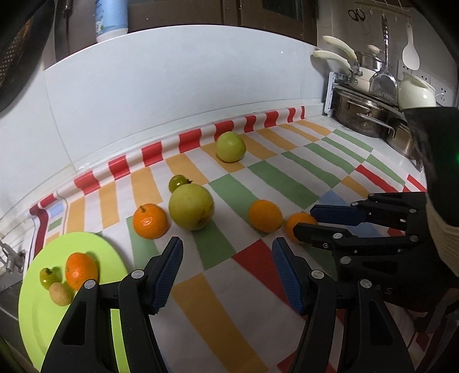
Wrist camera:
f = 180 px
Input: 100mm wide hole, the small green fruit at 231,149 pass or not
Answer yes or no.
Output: Yes
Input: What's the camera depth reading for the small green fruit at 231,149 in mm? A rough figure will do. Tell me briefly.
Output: Looks like 267mm.
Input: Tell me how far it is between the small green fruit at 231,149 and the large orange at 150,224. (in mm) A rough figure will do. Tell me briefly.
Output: Roughly 165mm in a straight line.
